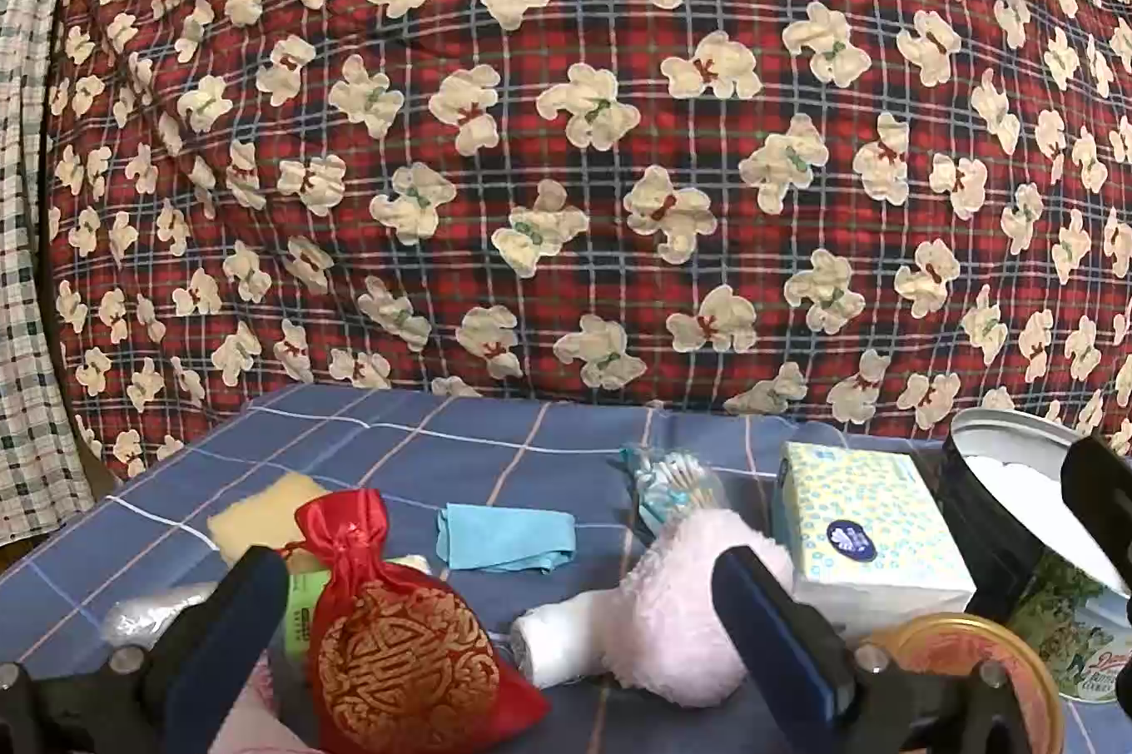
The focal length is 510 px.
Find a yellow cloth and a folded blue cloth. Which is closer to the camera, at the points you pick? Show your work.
Yellow cloth: pixel (258, 515), depth ≈ 23.7 cm
Folded blue cloth: pixel (503, 538), depth ≈ 26.8 cm
Depths: 23.7 < 26.8
Closer to the camera: yellow cloth
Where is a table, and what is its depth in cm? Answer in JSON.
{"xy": [495, 428], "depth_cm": 42.2}
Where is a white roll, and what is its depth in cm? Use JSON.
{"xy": [546, 647], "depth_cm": 18.0}
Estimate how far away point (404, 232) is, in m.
0.41
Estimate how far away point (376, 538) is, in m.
0.19
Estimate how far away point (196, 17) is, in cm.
37.3
